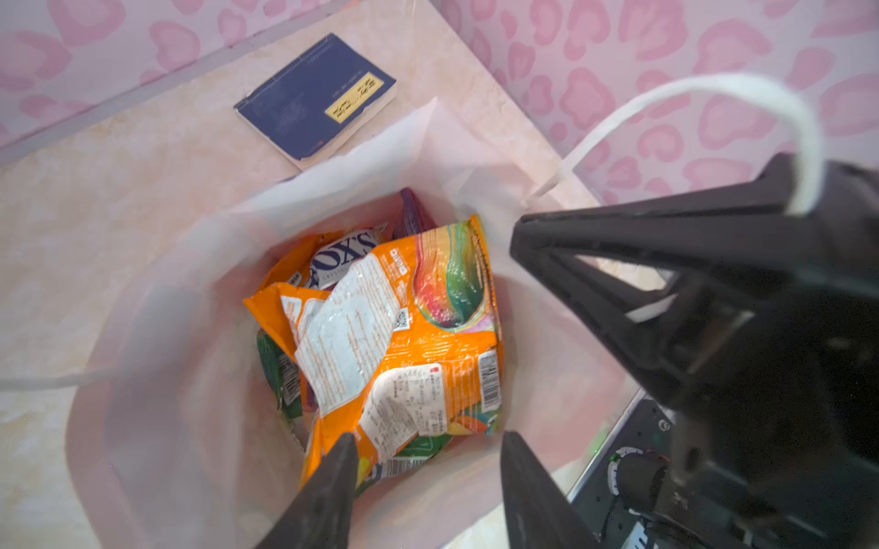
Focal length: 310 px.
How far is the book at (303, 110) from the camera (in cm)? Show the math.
Physical size ≈ 18.4 cm
Edge pixels: (270, 142), (362, 56)
Size in the image = √((362 - 270)² + (142 - 56)²) = 126 px
Depth = focal length × physical size / size in the image = 310 × 18.4 / 126 = 45.3 cm
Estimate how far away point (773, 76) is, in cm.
33.5
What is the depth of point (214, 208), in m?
0.378
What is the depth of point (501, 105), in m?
0.509
